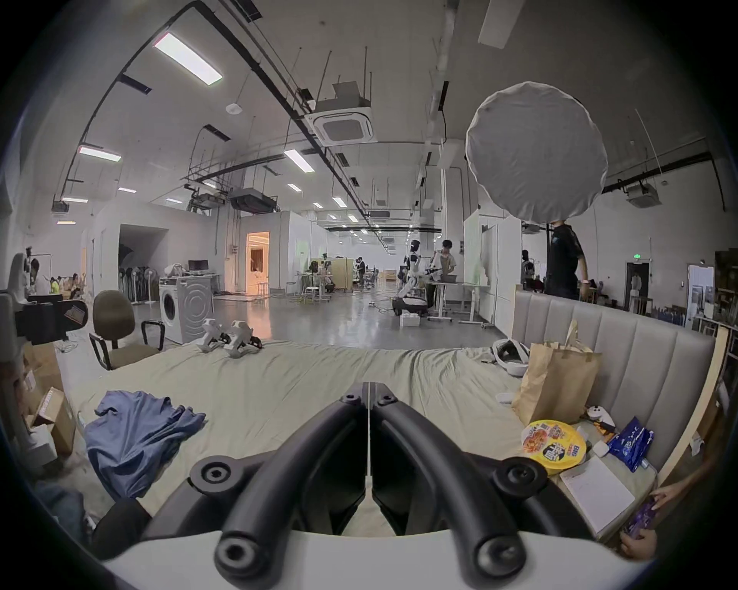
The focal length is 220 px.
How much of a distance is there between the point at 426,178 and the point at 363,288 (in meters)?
4.28

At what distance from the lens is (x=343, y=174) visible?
259.80 inches

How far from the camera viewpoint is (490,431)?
47.6 cm

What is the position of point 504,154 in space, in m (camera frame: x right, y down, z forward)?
(0.722, -0.757, 0.864)

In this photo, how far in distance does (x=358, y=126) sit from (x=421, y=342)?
3.43 m

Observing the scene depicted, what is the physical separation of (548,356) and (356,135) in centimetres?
396.7

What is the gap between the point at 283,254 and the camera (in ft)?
22.92

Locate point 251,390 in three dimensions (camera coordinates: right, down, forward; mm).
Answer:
(-422, 342, 669)

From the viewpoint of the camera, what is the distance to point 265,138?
4.92m

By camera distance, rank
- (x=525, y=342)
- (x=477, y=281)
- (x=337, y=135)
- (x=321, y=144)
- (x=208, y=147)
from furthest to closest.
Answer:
(x=208, y=147) > (x=321, y=144) > (x=477, y=281) > (x=337, y=135) > (x=525, y=342)

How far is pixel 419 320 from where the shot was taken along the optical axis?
357.9cm

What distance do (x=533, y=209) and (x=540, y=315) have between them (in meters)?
0.64

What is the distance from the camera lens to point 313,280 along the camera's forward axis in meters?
6.56

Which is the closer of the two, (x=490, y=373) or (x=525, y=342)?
(x=490, y=373)

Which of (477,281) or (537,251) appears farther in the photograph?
(537,251)

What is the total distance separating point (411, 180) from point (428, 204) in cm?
117.1

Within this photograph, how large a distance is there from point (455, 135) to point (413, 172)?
2.13 meters

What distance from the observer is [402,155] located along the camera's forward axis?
6.16 m

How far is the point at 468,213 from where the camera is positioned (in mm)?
5632

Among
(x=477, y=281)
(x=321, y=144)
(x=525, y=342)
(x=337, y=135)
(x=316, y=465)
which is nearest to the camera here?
(x=316, y=465)

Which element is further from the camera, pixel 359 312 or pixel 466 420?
pixel 359 312

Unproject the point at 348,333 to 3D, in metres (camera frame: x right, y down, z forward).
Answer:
(-0.305, 0.570, 3.239)

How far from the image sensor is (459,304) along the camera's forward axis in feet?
17.08
